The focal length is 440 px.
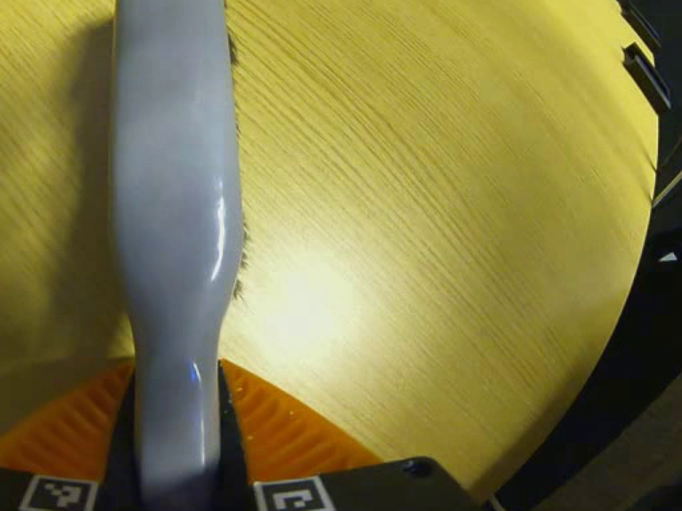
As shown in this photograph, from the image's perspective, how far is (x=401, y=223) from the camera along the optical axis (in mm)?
198

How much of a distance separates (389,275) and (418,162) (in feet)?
0.21

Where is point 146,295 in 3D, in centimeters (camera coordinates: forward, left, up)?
(9.5, 4.6, -1.2)

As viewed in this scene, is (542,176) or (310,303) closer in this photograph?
(310,303)

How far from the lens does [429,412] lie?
202 millimetres

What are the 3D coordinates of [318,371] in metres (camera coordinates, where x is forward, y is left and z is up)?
(0.173, 0.006, -0.054)

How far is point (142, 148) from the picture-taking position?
0.09 metres

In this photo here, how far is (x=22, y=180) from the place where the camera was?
0.12m

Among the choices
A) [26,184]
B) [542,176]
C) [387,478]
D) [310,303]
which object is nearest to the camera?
[387,478]

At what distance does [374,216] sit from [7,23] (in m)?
0.20

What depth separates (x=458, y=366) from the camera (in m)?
0.21

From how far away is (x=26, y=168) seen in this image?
123 mm

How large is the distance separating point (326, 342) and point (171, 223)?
100mm

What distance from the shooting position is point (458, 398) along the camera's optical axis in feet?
0.69

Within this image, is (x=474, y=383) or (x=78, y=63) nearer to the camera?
(x=78, y=63)

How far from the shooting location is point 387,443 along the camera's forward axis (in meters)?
0.19

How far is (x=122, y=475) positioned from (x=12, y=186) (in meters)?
0.12

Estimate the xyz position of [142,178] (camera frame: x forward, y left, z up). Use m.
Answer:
(0.093, 0.047, 0.021)

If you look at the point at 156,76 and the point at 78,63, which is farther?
the point at 78,63

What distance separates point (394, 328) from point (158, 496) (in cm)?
12.7

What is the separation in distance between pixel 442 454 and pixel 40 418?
19.5cm

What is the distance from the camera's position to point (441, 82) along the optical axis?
8.94 inches

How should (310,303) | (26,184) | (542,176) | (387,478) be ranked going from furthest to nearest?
1. (542,176)
2. (310,303)
3. (26,184)
4. (387,478)
